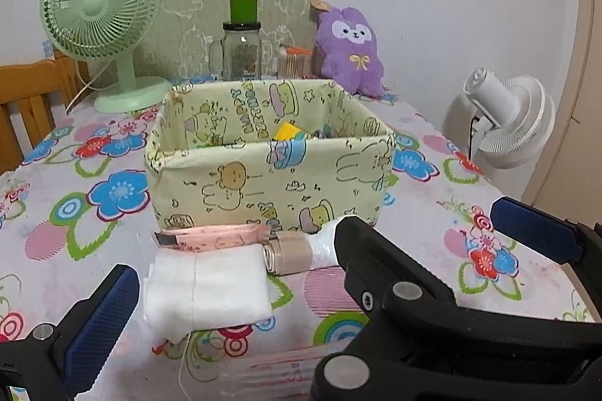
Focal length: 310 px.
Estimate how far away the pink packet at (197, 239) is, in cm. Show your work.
True size ≈ 9.0 cm
Edge pixels: (158, 242), (270, 234)
Apparent size = √((270 - 158)² + (242 - 234)²) = 112 px
Depth = focal length × true size / apparent size = 310 × 9.0 / 112 = 24.9 cm
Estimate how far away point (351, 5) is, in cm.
61.0
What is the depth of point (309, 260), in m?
0.232
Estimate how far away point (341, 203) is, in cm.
25.1
